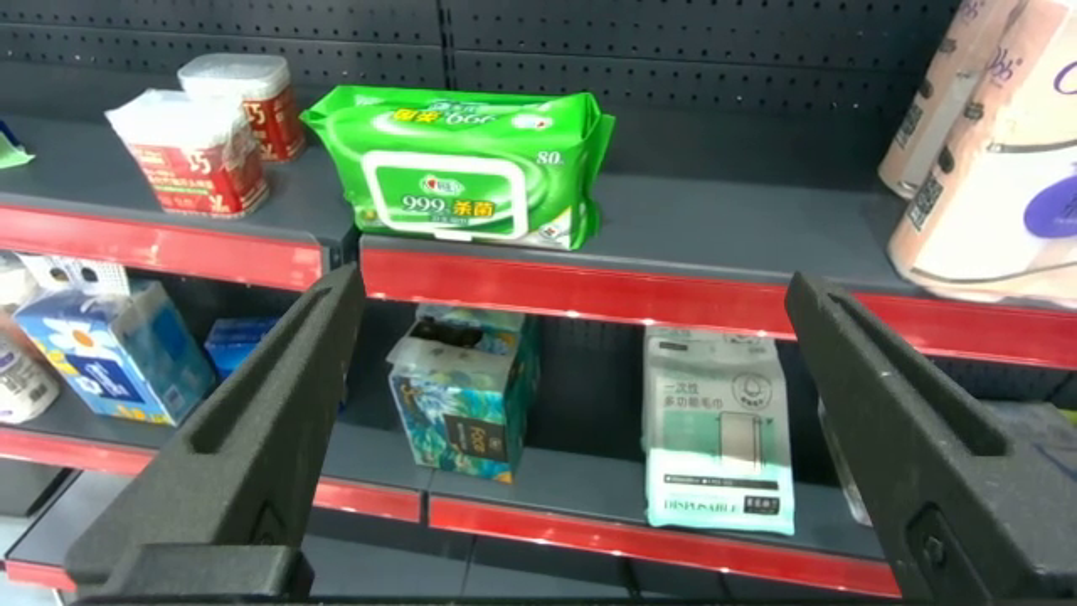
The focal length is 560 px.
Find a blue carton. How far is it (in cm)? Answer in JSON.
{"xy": [110, 345], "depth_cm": 63.4}
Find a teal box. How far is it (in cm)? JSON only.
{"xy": [463, 396], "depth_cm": 58.3}
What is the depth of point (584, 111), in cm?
37.2
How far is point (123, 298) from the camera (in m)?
0.65
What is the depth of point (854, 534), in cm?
68.4
